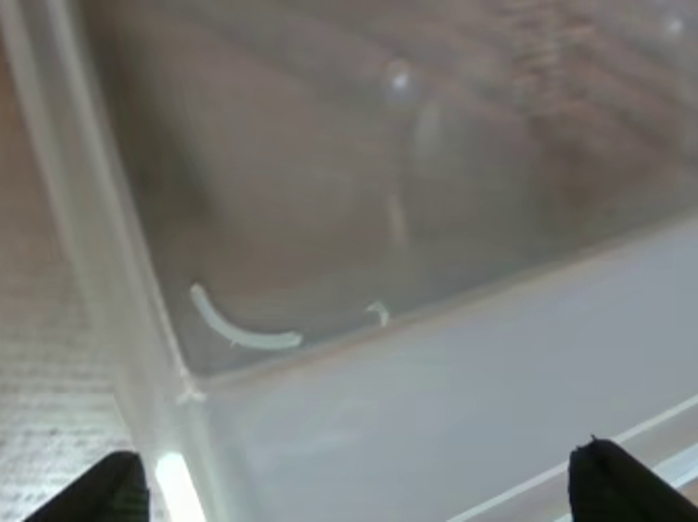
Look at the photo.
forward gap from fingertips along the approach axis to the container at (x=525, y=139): 16.3 cm.
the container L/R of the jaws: Right.
